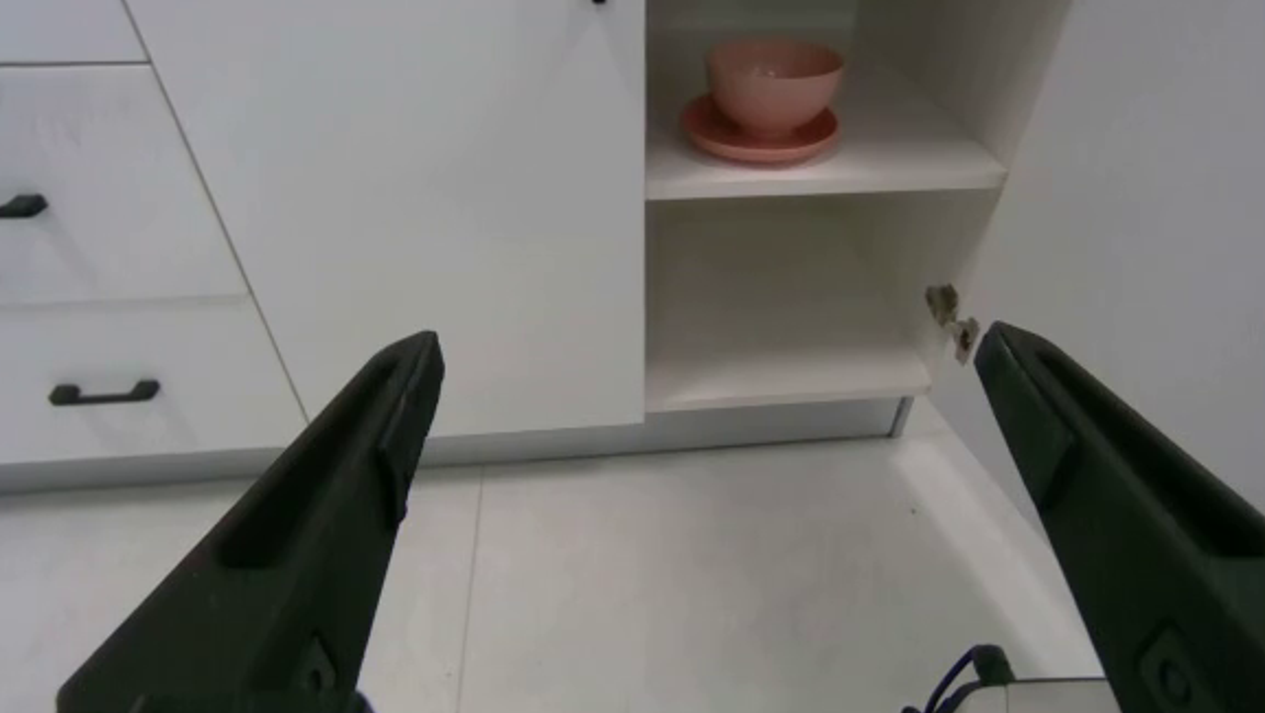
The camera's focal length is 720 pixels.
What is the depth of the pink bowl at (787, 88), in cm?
73.2
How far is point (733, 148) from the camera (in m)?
0.727
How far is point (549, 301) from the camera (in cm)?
75.1
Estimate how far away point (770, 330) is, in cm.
97.7
